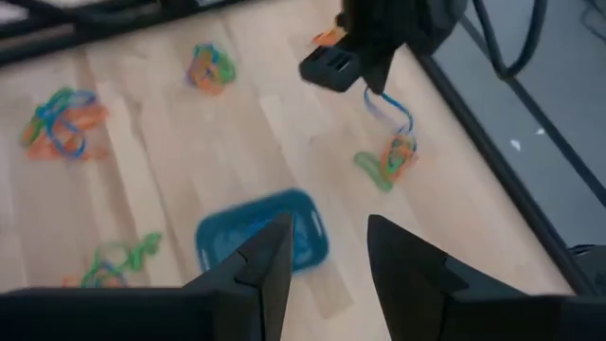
(1) What's the forward offset of the blue basket at (232, 225) from the fingertips along the tool axis?
Solution: Roughly 27.7 centimeters
(2) To point the jaws dead-on at the blue basket at (232, 225), how much should they move horizontally and vertically in the gripper's own frame?
Solution: Left by 11.0 centimeters; down by 16.4 centimeters
